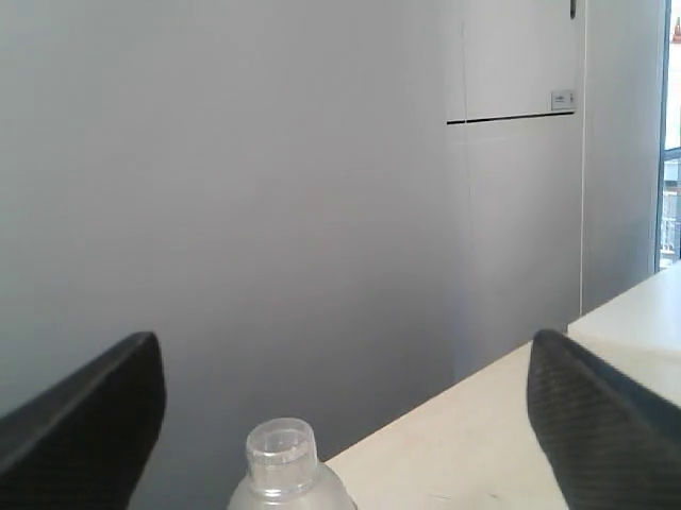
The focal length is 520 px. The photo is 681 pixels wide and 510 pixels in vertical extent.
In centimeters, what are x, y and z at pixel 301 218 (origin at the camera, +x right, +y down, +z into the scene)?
(-6.9, -2.4, 97.0)

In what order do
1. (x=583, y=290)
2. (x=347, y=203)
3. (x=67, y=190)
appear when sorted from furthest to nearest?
(x=583, y=290), (x=347, y=203), (x=67, y=190)

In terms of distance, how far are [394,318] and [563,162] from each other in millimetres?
817

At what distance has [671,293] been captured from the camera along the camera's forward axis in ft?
3.559

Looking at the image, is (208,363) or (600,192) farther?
(600,192)

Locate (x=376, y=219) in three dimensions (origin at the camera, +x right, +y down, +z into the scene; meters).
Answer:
(0.079, -0.025, 1.098)

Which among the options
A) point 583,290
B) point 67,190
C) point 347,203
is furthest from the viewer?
point 583,290

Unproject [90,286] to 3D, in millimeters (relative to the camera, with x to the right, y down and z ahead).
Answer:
(-358, 79, 762)

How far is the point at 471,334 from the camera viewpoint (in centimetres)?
137.8

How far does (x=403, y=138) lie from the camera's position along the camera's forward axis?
1134mm

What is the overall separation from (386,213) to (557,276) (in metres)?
0.806

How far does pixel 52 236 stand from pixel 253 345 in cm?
37.3

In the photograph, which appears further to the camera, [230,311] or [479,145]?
[479,145]

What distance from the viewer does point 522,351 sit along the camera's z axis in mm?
910

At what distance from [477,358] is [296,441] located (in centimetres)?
120.0

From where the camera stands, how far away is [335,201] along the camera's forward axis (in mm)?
1018

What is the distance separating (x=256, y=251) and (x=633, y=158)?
5.576 ft

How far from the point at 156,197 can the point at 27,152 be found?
17.7 centimetres

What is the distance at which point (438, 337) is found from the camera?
50.50 inches

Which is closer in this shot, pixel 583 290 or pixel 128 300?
pixel 128 300

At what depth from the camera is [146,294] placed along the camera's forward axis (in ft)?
2.650

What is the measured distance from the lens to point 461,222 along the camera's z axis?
1.303 m

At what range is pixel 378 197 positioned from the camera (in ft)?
3.596
